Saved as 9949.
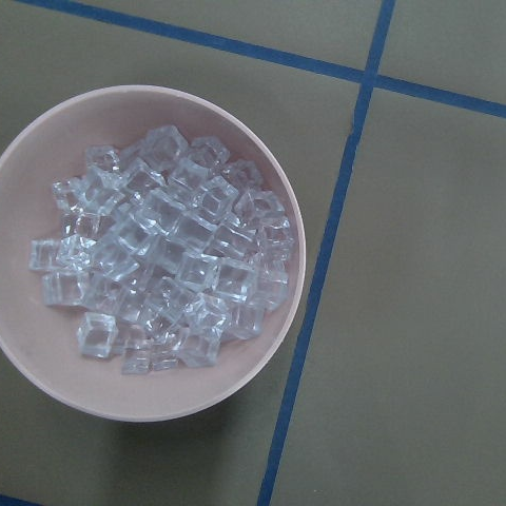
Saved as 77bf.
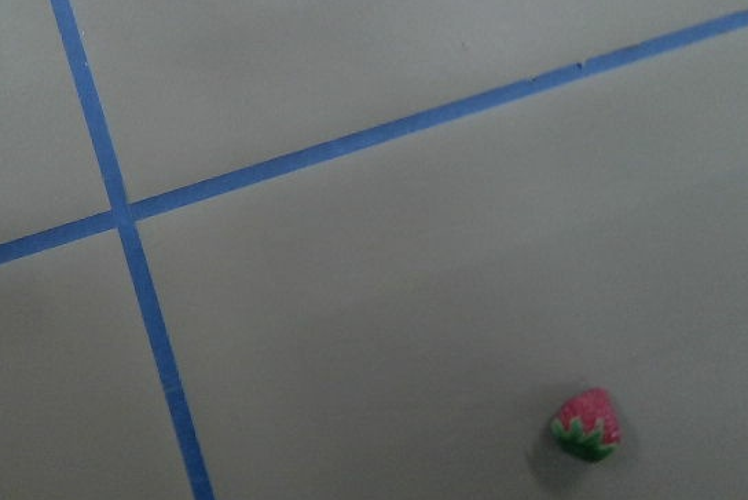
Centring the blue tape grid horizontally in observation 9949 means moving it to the left.
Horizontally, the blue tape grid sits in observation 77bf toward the left.
